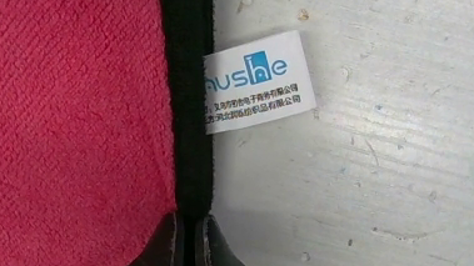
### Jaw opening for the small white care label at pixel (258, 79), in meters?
0.027

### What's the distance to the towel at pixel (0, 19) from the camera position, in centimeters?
12.4

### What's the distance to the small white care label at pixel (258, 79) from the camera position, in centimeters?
13.1

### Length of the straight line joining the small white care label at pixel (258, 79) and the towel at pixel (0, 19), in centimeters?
6.8

